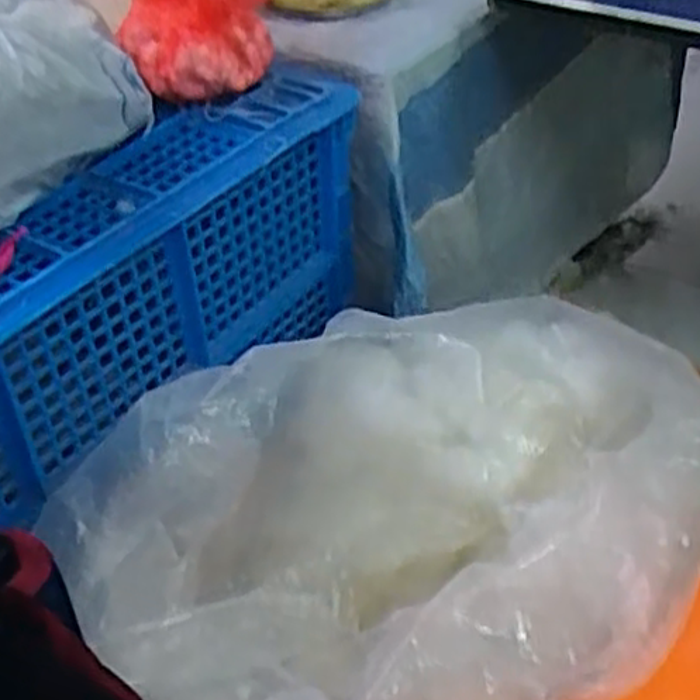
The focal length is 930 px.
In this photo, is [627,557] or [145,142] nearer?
[627,557]

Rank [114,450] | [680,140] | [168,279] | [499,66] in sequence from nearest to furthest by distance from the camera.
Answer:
1. [114,450]
2. [168,279]
3. [499,66]
4. [680,140]

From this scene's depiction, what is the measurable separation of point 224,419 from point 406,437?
167 mm

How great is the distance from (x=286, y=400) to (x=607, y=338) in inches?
10.72

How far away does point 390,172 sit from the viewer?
2.538 feet

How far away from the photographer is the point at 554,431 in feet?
2.36

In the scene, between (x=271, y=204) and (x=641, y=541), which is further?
(x=271, y=204)

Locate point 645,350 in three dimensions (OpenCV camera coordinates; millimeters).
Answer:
(229, 0, 741)

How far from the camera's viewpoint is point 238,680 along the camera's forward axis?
0.59m

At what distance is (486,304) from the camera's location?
779 millimetres

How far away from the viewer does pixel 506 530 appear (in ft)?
2.24

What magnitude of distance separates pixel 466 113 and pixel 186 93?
321 millimetres

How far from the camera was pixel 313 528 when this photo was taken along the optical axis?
0.72m

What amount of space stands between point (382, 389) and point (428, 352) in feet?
0.15

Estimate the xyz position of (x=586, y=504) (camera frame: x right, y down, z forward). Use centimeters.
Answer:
(15.7, 10.3, 63.4)

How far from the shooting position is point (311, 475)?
0.72 meters

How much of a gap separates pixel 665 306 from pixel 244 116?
2.784ft

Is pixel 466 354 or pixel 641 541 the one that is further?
pixel 466 354

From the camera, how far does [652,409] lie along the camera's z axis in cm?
68.4

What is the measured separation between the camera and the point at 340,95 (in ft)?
2.46

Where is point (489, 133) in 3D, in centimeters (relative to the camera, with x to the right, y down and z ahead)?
(14.4, -22.5, 97.2)

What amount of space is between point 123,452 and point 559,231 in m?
0.82

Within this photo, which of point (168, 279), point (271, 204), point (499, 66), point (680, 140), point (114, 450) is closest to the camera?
point (114, 450)
